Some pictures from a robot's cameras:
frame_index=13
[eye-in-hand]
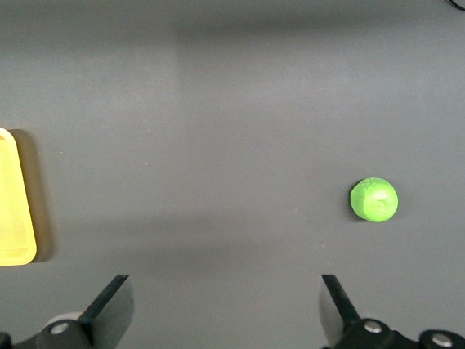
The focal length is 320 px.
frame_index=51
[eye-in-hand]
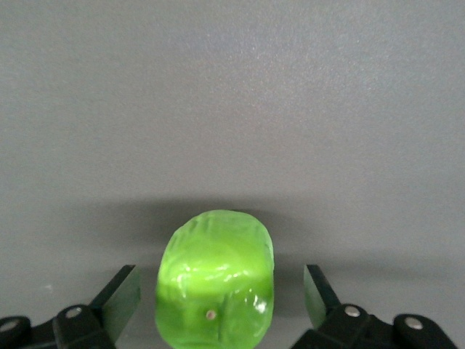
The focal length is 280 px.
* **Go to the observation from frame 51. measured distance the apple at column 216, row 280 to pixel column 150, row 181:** 9.0 cm.
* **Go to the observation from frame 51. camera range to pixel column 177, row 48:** 17.2 cm.
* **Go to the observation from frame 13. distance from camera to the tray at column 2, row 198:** 62.0 cm.
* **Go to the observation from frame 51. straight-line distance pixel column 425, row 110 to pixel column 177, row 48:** 15.7 cm.
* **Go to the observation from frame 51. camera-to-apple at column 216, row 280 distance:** 11.7 cm.
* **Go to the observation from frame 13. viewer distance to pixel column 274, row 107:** 56.0 cm.
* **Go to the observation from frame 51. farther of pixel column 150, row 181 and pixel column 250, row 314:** Pixel column 150, row 181.
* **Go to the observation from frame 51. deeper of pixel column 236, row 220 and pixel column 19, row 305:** Pixel column 19, row 305.
